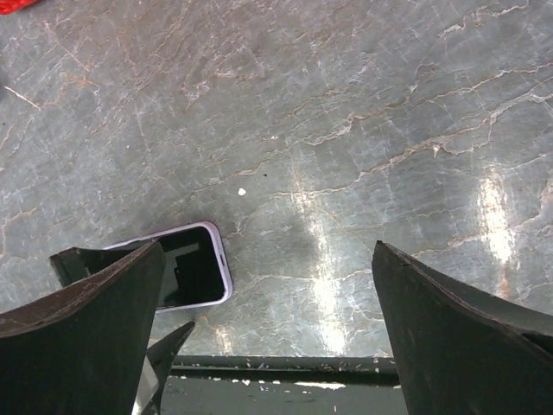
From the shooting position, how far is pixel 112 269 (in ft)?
0.367

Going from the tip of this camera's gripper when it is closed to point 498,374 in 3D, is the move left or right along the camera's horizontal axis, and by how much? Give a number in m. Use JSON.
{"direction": "right", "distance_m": 0.044}

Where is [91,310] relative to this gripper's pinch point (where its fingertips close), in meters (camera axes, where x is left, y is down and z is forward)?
(0.041, 0.007, -0.060)

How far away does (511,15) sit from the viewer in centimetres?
23.2

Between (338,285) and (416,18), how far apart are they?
7.99 inches

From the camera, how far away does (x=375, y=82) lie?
0.886 feet

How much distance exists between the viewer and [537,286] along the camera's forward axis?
0.802 feet

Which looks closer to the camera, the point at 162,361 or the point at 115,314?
the point at 115,314

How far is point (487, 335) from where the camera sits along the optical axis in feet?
0.233

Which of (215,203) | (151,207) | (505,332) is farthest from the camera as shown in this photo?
(151,207)

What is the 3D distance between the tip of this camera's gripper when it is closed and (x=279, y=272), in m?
0.175

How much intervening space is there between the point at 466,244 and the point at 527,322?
0.205 meters

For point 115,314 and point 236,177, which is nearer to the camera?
point 115,314

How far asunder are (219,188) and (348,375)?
0.636 feet

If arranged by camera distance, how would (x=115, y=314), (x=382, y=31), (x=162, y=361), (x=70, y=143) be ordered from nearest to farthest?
1. (x=115, y=314)
2. (x=382, y=31)
3. (x=162, y=361)
4. (x=70, y=143)

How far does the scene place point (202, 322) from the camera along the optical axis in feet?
1.185

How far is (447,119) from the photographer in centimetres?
25.4

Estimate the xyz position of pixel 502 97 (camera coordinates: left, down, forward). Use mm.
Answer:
(-146, -71, 239)

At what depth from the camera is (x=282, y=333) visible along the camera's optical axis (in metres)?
0.327

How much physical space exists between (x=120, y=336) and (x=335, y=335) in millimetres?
232

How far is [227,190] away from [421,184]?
0.526 feet

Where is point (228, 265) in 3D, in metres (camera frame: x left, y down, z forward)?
(0.044, 0.053, 0.341)

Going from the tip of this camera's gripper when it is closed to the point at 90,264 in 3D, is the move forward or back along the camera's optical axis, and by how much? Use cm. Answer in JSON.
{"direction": "forward", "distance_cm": 10.1}

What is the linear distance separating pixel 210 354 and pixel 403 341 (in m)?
0.287

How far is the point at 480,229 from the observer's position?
0.832ft

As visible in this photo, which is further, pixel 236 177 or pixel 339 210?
pixel 236 177

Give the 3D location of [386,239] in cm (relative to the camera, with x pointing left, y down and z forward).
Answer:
(-8.3, 2.4, 28.0)
